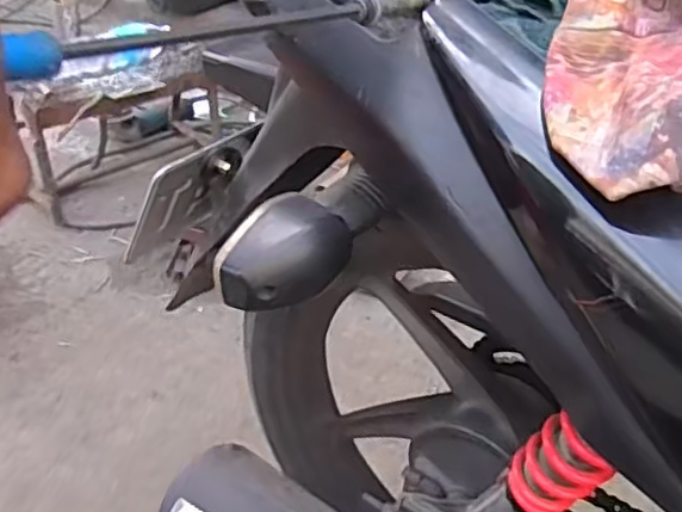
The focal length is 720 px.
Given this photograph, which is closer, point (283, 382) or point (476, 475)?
point (476, 475)

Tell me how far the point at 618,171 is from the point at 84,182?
1.593 m

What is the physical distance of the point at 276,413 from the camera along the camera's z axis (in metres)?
0.784

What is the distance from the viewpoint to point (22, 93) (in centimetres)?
141.8

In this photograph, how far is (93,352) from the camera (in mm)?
1254

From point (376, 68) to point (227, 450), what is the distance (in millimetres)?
374

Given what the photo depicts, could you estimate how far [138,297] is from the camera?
1377 millimetres

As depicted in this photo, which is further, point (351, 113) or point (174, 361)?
point (174, 361)

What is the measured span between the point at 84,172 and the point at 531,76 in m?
1.525

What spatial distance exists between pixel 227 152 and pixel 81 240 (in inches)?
37.93

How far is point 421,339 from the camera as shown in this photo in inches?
26.08

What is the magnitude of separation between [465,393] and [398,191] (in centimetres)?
29.6

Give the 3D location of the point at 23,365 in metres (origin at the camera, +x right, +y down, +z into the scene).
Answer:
(-0.475, 0.158, 1.228)

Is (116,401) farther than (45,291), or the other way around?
(45,291)

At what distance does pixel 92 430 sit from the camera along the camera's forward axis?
3.735ft

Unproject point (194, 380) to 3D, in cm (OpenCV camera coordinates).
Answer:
(-22.3, 19.0, 123.1)

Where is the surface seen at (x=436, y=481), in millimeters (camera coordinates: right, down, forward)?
(86, 193, 651)

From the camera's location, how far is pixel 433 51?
0.356 meters

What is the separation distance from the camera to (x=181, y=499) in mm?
579

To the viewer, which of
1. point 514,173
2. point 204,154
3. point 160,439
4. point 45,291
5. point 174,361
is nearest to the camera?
point 514,173

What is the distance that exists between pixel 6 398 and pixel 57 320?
0.173 meters

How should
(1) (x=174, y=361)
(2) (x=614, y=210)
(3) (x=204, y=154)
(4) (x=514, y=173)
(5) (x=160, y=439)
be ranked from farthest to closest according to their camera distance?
(1) (x=174, y=361), (5) (x=160, y=439), (3) (x=204, y=154), (4) (x=514, y=173), (2) (x=614, y=210)

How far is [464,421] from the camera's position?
63.8 cm
